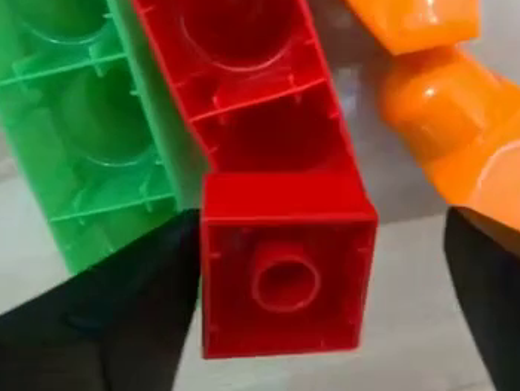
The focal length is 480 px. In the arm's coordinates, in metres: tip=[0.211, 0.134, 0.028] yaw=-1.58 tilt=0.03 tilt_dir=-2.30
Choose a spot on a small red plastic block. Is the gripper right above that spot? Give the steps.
Small red plastic block: pixel (266, 220)
Going straight down, the gripper lands at: (327, 227)
Error right in the picture ~ -0.013 m
Error up in the picture ~ 0.015 m
Picture right, in the arm's axes = (cos(yaw), sin(yaw)) = (cos(-1.58), sin(-1.58)) = (-0.009, -1.000)
Picture up, in the arm's axes = (-sin(yaw), cos(yaw)) = (1.000, -0.009)
Move = error right * picture right + error up * picture up = -0.013 * (-0.009, -1.000) + 0.015 * (1.000, -0.009) = (0.015, 0.013) m
New position = tip + move = (0.211, 0.134) + (0.015, 0.013) = (0.226, 0.147) m
Distance to move = sqrt(0.015**2 + 0.013**2) = 0.01985 m
Lined up (within 0.02 m)? 0.01985 < 0.02, so yes
